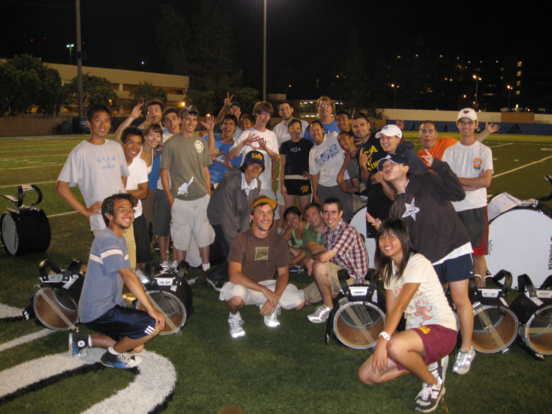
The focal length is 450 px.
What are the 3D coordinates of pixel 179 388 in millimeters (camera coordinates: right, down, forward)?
(-744, 1395, 3445)

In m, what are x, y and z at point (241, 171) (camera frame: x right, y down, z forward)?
(-0.42, -0.43, 5.41)

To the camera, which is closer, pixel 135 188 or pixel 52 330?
pixel 52 330

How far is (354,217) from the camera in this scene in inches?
237

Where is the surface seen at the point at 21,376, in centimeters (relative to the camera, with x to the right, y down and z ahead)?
(-204, 136, 361)

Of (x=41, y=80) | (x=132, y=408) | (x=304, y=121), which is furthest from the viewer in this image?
(x=41, y=80)

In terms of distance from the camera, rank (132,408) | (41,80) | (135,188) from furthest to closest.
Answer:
(41,80) → (135,188) → (132,408)

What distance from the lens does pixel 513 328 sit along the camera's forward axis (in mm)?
3814

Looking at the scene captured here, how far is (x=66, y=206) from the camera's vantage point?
33.8 ft

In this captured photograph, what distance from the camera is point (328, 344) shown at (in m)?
4.20

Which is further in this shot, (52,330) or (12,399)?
(52,330)

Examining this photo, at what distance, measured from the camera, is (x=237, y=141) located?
711cm

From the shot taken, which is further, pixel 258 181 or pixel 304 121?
pixel 304 121

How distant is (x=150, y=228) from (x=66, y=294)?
8.33ft

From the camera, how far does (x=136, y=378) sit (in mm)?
3600

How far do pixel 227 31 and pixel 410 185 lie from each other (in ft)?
252

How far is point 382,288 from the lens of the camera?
5.59 m

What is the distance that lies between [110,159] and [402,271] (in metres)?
3.11

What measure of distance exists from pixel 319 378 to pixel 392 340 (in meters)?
0.82

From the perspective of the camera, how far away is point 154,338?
14.1 feet

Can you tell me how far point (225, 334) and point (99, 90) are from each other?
2026 inches

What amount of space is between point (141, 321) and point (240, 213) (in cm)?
202

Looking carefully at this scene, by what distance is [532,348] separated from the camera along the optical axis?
3814 mm
